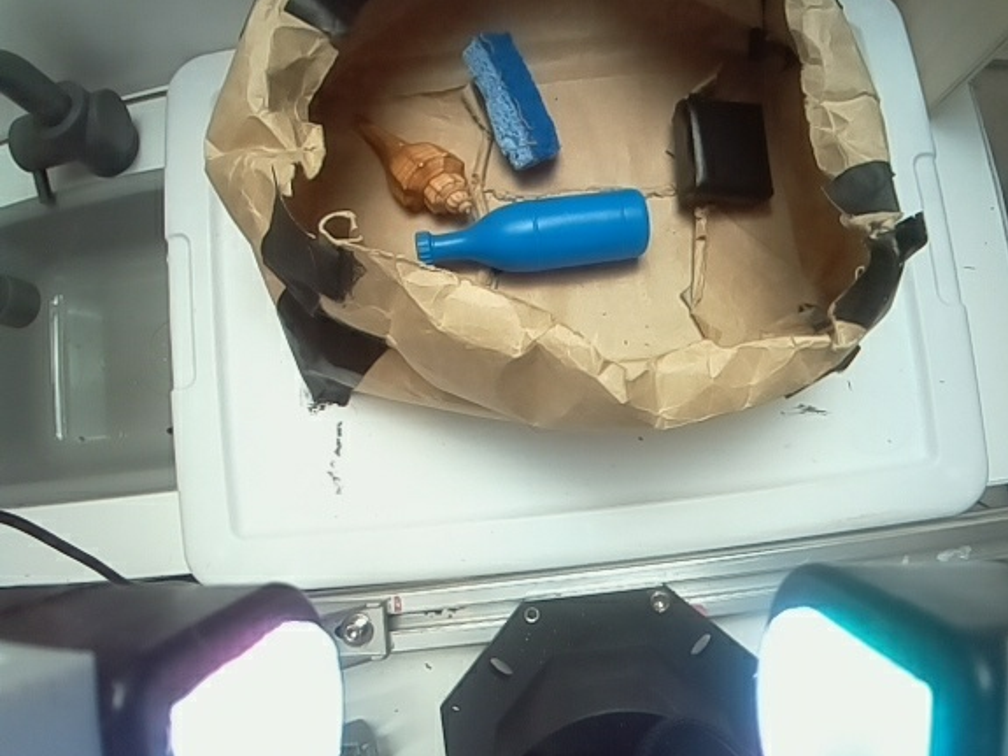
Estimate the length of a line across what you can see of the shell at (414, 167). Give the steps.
Physical size ≈ 3.2 cm
Edge pixels: (402, 206), (423, 142)
Size in pixels = √((423 − 402)² + (206 − 142)²) = 67 px
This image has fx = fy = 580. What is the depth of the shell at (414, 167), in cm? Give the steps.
Depth = focal length × physical size ÷ size in pixels = 580 × 3.2 ÷ 67 = 27.7 cm
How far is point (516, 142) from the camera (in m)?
0.28
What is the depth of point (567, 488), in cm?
29.0
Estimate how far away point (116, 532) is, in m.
0.31
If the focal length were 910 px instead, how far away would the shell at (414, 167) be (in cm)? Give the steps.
Depth = focal length × physical size ÷ size in pixels = 910 × 3.2 ÷ 67 = 43.5 cm
